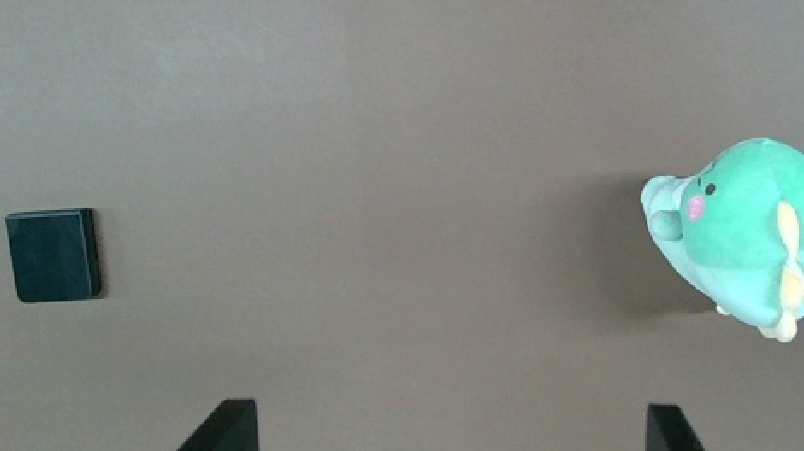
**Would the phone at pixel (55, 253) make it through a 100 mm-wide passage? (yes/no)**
Yes.

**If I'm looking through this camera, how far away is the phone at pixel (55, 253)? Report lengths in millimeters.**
603 mm.

